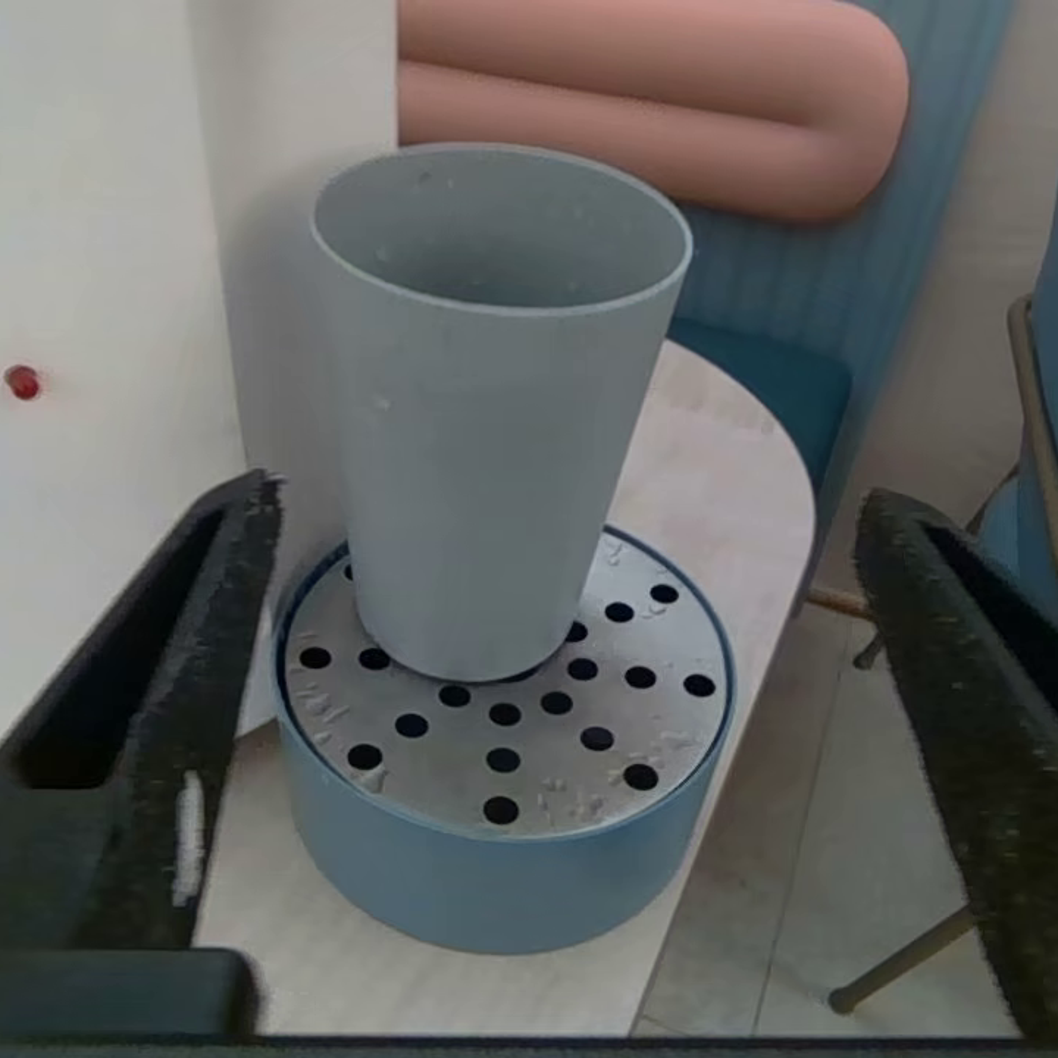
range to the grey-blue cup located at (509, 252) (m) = 0.240
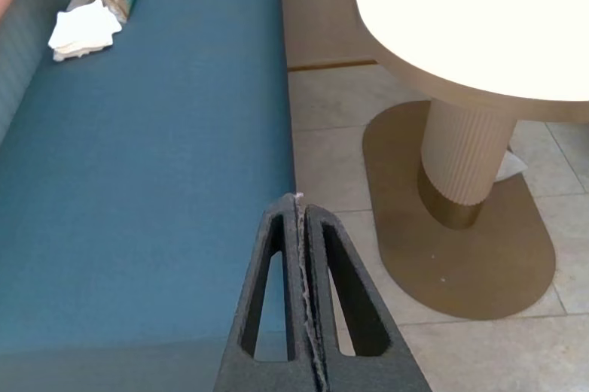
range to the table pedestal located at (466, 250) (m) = 1.154
